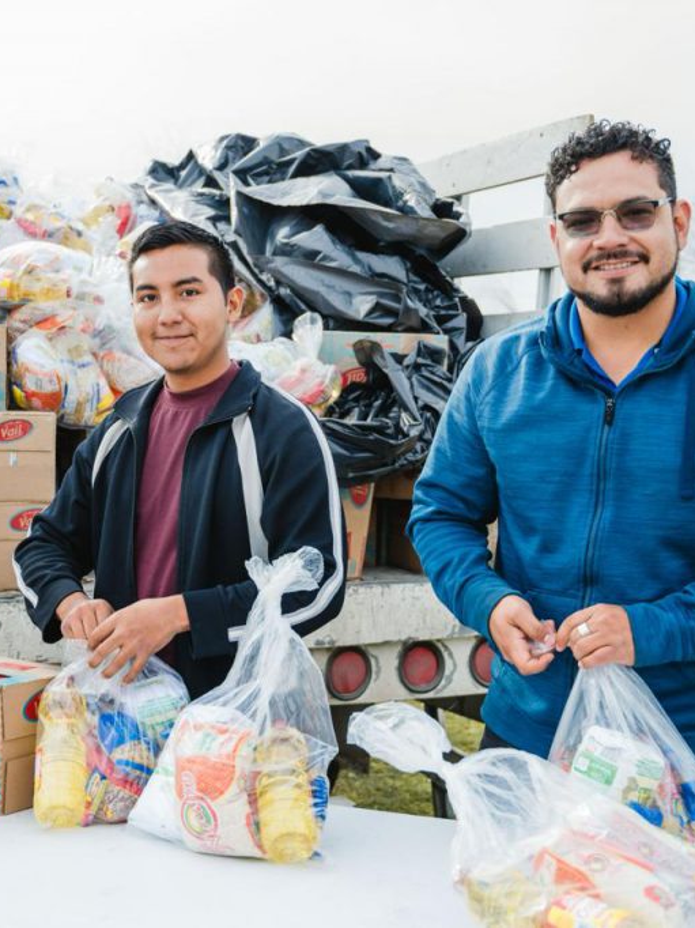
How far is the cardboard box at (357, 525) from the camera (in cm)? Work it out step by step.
Endpoints: (357, 484), (357, 579)
Physical span ≈ 26.9 cm
Apparent span = 579 - 484 = 95 px
Focal length ≈ 1280 px
Distance from the camera = focal length × physical span / apparent span = 1280 × 26.9 / 95 = 362.4 cm
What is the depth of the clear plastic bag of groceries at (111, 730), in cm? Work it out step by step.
Endpoints: (83, 653), (82, 827)
Physical span ≈ 28.4 cm
Apparent span = √((83 - 82)² + (827 - 653)²) = 174 px
Distance from the camera = focal length × physical span / apparent span = 1280 × 28.4 / 174 = 208.9 cm
